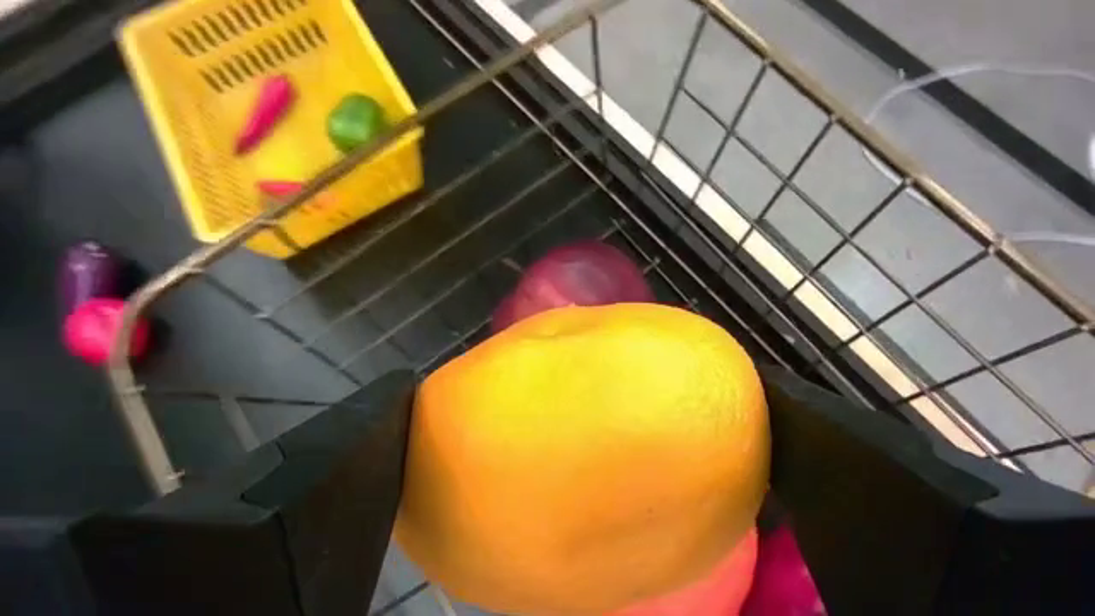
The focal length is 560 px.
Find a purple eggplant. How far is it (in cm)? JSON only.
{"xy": [89, 279], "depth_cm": 28.4}
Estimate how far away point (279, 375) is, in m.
0.274
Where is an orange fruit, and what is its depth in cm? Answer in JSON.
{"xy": [587, 478], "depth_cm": 7.8}
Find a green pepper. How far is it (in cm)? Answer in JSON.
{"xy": [355, 122], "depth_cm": 29.2}
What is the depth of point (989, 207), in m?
1.207
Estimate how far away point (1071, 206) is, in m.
1.198
